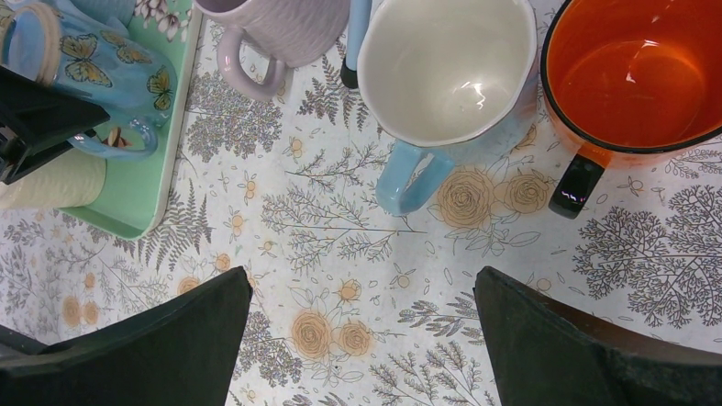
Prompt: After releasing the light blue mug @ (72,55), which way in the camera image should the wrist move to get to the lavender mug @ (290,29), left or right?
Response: right

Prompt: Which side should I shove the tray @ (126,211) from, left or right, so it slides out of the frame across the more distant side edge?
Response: left

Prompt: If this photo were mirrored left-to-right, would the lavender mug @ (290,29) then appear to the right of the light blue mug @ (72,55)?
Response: no

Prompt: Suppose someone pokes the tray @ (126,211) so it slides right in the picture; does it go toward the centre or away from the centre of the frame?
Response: toward the centre

